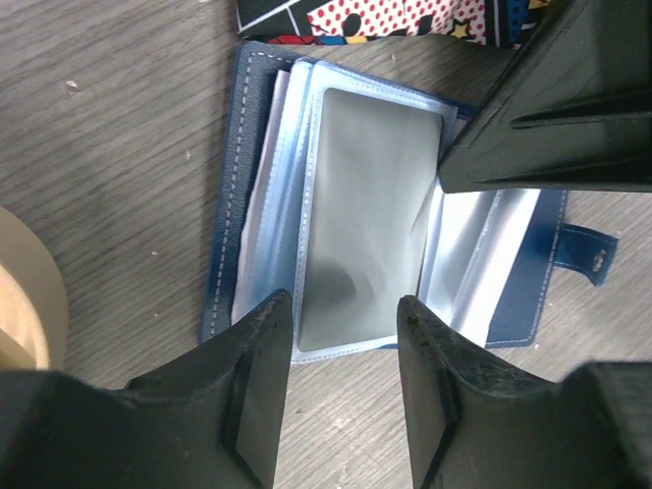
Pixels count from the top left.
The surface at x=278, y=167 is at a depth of 5.6 inches.
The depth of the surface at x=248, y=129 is 5.6 inches.
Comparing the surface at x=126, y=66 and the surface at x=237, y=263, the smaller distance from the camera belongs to the surface at x=126, y=66.
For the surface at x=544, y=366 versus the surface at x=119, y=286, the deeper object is the surface at x=544, y=366.
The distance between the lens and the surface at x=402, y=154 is 6.2 inches.
